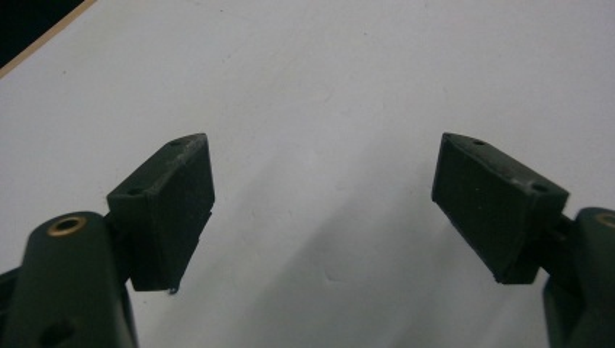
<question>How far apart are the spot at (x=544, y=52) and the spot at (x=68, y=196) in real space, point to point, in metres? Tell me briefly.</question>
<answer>roughly 0.258 m</answer>
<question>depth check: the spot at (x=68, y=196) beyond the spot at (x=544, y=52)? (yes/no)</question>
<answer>Yes</answer>
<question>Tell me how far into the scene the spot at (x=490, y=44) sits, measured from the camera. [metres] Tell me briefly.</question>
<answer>It's 0.156 m away.</answer>
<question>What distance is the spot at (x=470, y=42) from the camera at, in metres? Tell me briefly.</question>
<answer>About 0.161 m.</answer>
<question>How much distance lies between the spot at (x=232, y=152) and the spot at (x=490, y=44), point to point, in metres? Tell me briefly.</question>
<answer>That's roughly 0.141 m.</answer>
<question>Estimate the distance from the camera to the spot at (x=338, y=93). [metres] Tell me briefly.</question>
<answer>It's about 0.166 m away.</answer>
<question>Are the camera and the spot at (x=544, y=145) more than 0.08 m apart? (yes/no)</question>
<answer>Yes</answer>
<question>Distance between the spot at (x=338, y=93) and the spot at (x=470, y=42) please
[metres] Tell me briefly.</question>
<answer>approx 0.072 m</answer>
